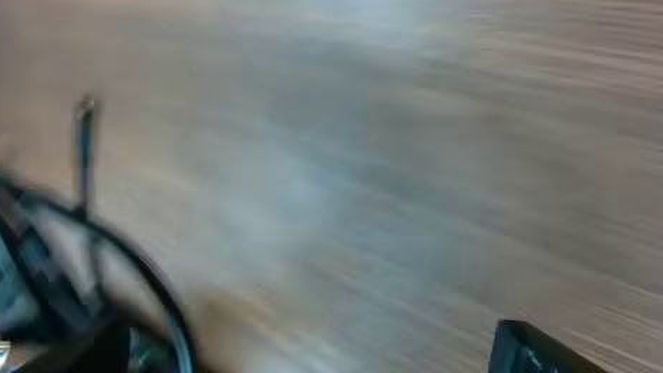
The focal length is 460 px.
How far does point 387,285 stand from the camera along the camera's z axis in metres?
0.29

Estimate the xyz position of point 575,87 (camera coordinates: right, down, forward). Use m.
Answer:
(0.100, -0.041, 0.191)

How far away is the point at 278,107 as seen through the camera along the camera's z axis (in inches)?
11.51

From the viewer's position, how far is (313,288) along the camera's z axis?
1.098 feet

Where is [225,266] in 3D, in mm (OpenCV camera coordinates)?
(-91, 69, 396)

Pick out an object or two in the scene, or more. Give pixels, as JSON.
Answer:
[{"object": "cable", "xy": [161, 285]}]

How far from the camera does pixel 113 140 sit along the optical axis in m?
0.43

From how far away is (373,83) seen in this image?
24.5 centimetres

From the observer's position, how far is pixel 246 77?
29.9 cm

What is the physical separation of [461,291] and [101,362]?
0.700 feet

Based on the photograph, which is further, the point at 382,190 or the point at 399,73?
the point at 382,190

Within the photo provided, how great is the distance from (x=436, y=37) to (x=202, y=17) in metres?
0.17

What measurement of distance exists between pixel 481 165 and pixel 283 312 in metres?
0.21

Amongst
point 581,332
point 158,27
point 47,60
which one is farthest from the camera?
point 47,60

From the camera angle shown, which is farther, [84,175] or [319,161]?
[84,175]

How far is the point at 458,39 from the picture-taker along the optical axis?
211 mm

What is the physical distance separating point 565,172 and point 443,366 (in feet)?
0.48

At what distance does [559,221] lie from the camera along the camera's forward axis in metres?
0.21
